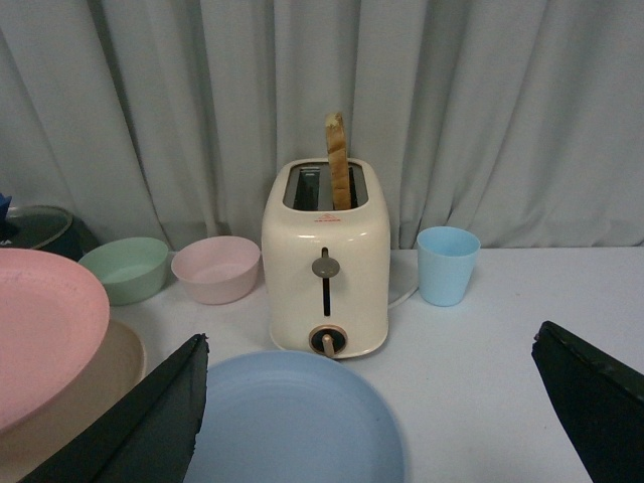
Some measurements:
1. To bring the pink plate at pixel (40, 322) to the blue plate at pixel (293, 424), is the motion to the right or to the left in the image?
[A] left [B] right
[B]
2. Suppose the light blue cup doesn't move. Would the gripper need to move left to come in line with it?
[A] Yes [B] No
[B]
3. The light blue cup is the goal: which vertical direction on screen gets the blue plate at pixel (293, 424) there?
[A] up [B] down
[A]
